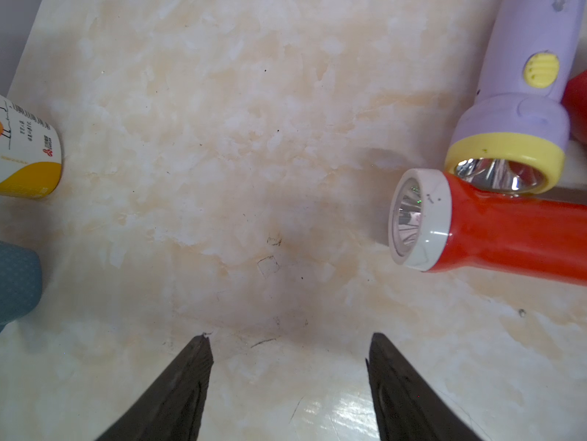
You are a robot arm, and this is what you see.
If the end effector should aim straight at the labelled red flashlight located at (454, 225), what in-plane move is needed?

right: 0.071m; up: 0.038m

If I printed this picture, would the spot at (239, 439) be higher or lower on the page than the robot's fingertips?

lower

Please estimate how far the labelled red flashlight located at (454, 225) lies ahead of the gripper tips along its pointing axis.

0.026m

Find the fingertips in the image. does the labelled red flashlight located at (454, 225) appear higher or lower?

higher

